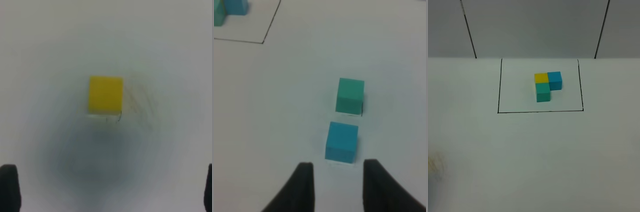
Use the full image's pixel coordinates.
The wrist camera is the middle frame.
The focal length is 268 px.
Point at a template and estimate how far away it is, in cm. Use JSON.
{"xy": [216, 10], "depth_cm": 55.0}
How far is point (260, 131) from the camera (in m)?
0.415
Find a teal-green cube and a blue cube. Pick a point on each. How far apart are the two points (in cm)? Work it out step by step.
Teal-green cube: at (350, 95), depth ≈ 41.4 cm
Blue cube: at (341, 142), depth ≈ 36.4 cm
Difference across the image ≈ 6.7 cm
Depth difference = 41.4 - 36.4 = 5.0 cm
Total distance = √(difference across the image² + depth difference²) = √(6.7² + 5.0²) = 8.4 cm
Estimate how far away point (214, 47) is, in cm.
52.8
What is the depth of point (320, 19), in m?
0.603
